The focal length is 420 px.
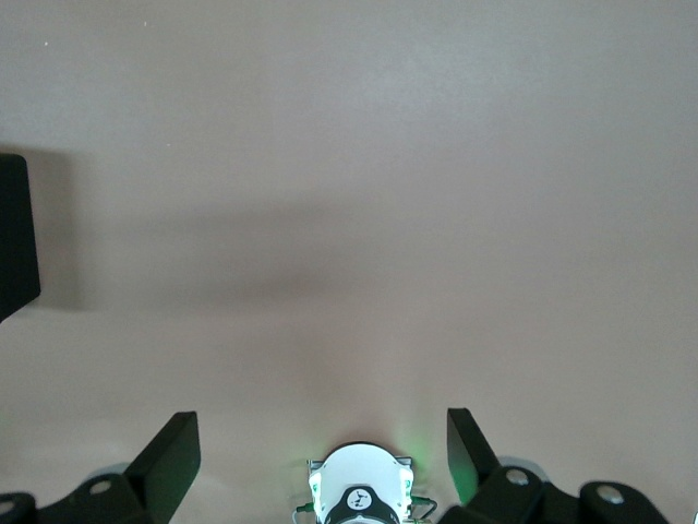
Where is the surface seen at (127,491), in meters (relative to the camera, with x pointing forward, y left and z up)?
(0.102, 0.055, -0.056)

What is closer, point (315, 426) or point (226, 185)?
point (226, 185)

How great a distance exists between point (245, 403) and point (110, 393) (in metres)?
0.236

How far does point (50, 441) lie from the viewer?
75.7cm

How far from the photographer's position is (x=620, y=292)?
660 millimetres

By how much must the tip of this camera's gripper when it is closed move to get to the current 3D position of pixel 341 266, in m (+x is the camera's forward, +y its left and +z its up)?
(0.490, 0.004, 0.055)

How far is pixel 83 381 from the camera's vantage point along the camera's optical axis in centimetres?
72.0

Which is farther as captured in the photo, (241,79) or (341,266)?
(341,266)

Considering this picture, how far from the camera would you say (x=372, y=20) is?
21.80 inches

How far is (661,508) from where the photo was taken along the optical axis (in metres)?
0.784

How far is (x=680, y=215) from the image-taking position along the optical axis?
2.044 ft

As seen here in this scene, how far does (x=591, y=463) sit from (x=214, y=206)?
31.12 inches

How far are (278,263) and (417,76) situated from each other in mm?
335

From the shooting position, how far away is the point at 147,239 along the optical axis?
0.645 m

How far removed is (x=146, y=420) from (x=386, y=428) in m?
0.425

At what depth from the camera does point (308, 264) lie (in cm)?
65.3

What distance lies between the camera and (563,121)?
588 mm

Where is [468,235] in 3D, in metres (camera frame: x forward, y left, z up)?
(0.637, -0.176, 0.043)

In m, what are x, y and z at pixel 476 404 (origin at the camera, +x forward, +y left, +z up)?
(0.723, -0.214, -0.242)

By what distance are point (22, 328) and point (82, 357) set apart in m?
0.105

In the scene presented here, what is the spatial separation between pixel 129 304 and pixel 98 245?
0.103 m

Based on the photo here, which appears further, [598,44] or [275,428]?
[275,428]

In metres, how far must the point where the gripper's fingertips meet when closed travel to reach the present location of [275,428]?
0.636

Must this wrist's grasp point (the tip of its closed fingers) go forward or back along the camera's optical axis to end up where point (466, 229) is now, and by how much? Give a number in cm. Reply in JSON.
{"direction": "forward", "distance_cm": 47.1}

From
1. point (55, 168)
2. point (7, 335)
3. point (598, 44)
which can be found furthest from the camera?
point (7, 335)

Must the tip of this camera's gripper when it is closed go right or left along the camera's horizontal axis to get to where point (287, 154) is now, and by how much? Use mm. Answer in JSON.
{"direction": "left", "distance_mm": 81}

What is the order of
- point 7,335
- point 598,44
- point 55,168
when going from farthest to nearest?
point 7,335 > point 55,168 > point 598,44
